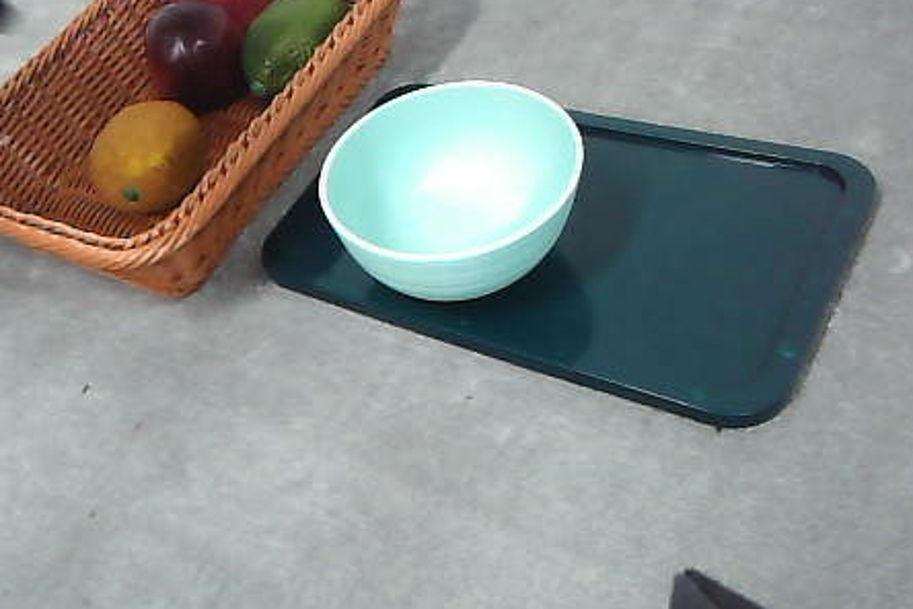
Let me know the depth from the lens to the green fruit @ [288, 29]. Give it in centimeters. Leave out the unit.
52.3
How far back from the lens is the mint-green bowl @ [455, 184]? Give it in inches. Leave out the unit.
18.6
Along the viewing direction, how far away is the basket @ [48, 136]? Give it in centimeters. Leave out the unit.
56.3
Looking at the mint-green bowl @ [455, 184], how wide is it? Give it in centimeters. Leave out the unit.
11.8
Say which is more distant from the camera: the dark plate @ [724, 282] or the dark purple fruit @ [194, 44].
dark purple fruit
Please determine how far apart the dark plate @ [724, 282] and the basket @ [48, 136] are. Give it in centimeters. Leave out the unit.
39.1
